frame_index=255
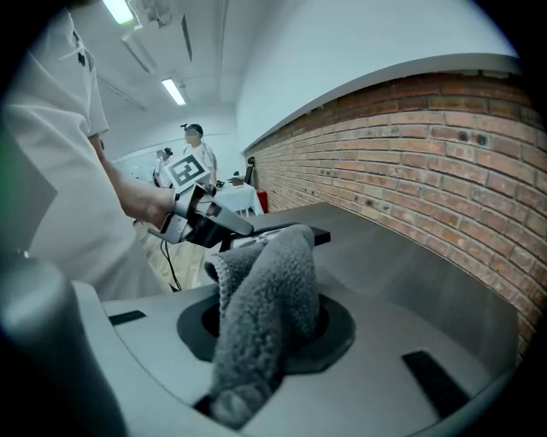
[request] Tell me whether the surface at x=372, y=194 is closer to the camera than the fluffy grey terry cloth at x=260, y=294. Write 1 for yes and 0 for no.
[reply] 0
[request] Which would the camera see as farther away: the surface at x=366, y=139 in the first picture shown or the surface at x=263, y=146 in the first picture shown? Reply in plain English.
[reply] The surface at x=263, y=146 in the first picture shown is the more distant one.
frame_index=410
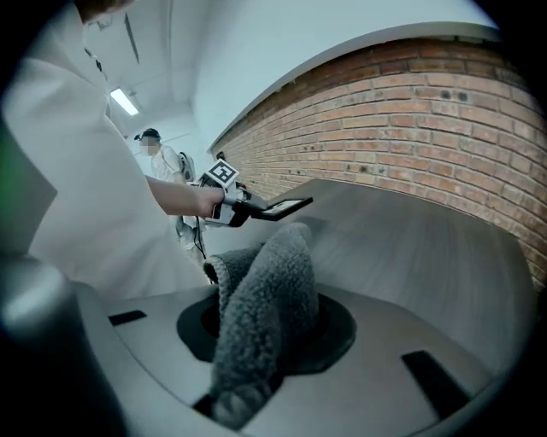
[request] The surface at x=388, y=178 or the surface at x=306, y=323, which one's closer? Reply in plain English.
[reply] Pretty sure it's the surface at x=306, y=323.
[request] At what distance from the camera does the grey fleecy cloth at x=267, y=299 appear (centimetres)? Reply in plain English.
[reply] Estimated at 5.9 cm.
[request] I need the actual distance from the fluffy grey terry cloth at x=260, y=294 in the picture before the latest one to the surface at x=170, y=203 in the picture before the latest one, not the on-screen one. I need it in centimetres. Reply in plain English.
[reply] approx 21.5 cm
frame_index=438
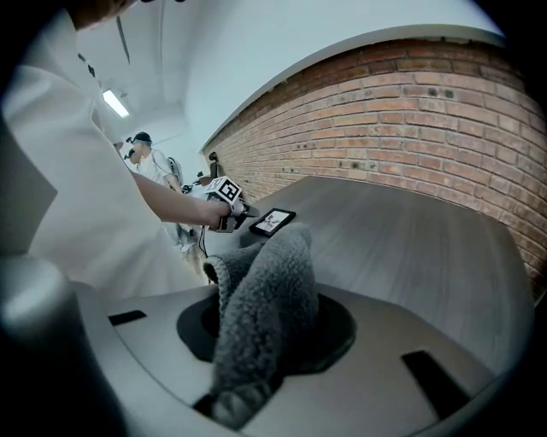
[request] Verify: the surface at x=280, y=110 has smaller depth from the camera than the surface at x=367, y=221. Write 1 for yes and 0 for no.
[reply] 0
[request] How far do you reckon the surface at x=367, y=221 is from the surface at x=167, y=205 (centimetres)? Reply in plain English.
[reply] Roughly 58.8 cm in a straight line.
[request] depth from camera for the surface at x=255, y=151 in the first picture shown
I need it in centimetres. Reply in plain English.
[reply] 256.6 cm.
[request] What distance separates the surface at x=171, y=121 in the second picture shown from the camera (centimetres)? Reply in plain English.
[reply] Maybe 253.6 cm.
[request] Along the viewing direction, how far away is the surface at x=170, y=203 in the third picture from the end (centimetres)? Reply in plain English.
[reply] 18.4 cm from the camera.
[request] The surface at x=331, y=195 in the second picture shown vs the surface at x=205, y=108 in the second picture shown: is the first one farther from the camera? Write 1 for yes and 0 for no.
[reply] 0
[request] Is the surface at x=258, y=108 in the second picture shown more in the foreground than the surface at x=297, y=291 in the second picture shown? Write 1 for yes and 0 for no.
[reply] 0
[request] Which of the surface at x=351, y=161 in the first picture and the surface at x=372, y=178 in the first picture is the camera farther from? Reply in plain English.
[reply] The farther one is the surface at x=351, y=161 in the first picture.
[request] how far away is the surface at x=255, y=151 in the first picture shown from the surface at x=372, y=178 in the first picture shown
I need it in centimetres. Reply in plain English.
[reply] Close to 249.1 cm.
